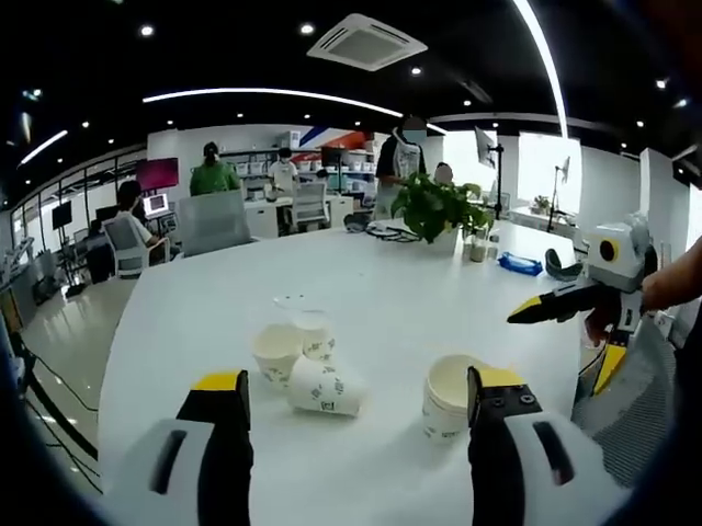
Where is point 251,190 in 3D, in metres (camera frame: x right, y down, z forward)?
(-2.287, -1.570, 4.531)

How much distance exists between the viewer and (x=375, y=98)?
398.4cm

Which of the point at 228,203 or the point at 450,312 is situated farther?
the point at 228,203

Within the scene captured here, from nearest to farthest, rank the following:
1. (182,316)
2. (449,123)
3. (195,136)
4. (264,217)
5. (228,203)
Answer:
1. (182,316)
2. (228,203)
3. (264,217)
4. (195,136)
5. (449,123)

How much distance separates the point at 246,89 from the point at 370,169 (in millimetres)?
3942

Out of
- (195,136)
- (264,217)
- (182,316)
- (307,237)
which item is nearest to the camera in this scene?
(182,316)

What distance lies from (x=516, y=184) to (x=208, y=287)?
5976 mm

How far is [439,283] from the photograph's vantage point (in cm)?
61.0

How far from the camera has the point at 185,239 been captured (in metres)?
1.138

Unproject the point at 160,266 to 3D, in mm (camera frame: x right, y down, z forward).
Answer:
(-831, 20, 723)

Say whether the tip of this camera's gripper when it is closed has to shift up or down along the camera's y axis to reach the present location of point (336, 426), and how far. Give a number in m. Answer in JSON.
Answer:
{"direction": "down", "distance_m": 0.151}

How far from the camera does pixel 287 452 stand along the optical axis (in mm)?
191

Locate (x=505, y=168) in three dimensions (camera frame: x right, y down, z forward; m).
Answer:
(3.638, -2.298, 4.491)

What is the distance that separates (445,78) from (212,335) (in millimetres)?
4552

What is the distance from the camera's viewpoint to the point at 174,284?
57.7 centimetres

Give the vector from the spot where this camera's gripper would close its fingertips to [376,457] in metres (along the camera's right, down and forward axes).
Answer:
(0.025, 0.167, 0.065)

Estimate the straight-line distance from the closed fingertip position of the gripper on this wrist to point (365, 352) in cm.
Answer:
26.2

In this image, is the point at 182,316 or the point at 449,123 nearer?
the point at 182,316

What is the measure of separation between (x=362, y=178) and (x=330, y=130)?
1602mm

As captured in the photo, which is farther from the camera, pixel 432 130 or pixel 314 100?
pixel 432 130

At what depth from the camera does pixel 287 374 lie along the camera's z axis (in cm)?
25.4

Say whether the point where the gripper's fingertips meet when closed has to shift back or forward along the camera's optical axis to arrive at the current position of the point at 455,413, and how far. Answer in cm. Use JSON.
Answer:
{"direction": "forward", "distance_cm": 3.5}

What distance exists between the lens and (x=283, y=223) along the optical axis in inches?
118.13

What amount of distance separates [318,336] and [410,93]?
5.108 meters

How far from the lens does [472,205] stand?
0.728 m

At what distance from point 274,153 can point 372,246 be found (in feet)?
15.869

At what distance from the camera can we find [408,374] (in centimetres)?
31.5
